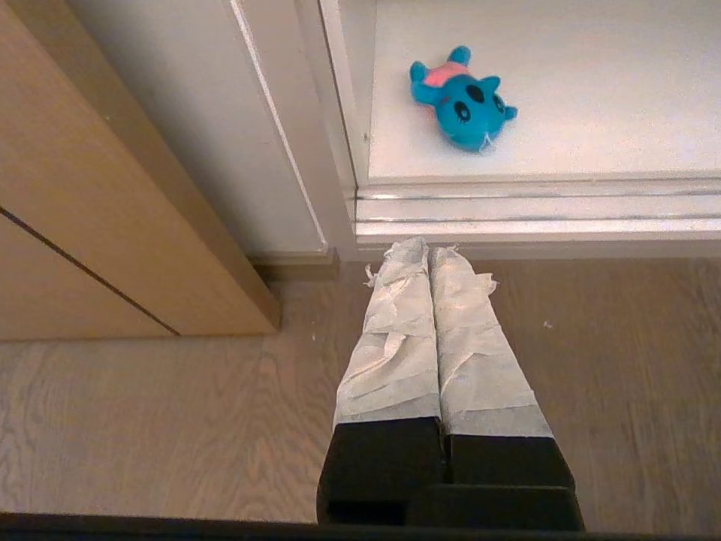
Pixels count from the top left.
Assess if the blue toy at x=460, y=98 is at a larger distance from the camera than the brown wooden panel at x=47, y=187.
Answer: Yes
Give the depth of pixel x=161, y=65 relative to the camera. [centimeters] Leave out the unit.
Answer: 42.3
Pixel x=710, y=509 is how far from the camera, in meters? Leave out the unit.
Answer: 0.566
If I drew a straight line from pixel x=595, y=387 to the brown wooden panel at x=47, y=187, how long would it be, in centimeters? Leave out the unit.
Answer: 66.1
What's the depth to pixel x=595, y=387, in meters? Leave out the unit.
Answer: 0.642
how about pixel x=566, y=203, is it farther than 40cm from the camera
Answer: Yes
